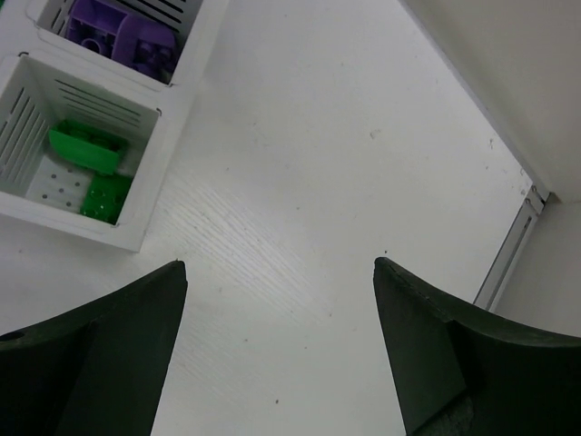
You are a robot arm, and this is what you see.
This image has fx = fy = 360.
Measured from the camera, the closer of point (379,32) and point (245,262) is point (245,262).
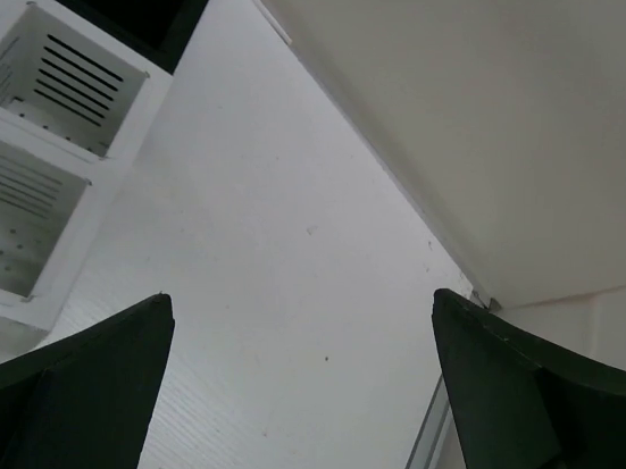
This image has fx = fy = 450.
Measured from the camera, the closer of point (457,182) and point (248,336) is point (248,336).
